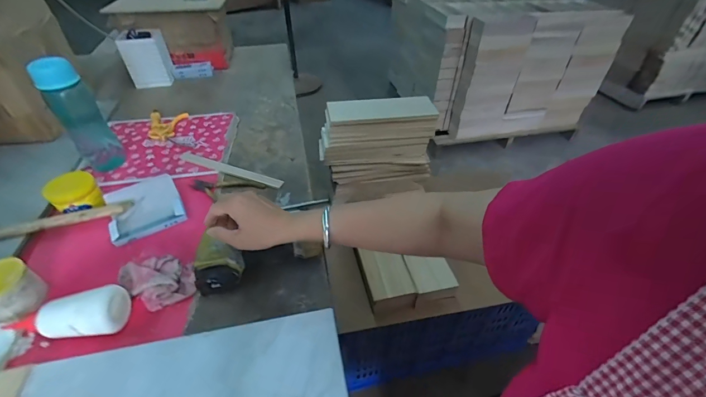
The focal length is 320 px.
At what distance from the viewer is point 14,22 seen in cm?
72.2

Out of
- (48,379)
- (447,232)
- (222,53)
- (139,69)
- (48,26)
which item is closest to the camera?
(447,232)

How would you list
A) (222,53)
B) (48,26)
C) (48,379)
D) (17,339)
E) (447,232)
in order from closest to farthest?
(447,232) → (48,379) → (17,339) → (48,26) → (222,53)

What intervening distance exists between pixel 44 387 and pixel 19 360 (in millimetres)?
98

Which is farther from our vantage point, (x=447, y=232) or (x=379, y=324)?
(x=379, y=324)

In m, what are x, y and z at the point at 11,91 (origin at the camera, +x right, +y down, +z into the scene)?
(-0.761, -0.240, 0.735)

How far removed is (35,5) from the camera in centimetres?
80.7

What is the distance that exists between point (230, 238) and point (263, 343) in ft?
0.488

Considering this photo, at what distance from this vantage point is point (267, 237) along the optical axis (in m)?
0.445

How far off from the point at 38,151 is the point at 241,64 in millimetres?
688

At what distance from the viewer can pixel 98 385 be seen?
39.8 centimetres

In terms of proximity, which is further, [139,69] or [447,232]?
[139,69]

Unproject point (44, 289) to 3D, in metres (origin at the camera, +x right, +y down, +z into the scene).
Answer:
(-0.480, 0.141, 0.513)

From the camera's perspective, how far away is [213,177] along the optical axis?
73.5 centimetres

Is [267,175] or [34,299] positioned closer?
[34,299]

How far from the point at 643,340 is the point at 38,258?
0.788 m

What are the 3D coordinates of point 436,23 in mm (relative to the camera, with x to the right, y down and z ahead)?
(432, -907, 1669)

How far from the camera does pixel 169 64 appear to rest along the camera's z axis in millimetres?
1093

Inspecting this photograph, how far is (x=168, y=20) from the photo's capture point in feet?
3.583

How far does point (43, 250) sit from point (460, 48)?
169.0 cm

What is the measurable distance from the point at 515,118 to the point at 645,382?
75.51 inches

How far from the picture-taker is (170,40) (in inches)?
45.22

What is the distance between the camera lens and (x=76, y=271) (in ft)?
1.818
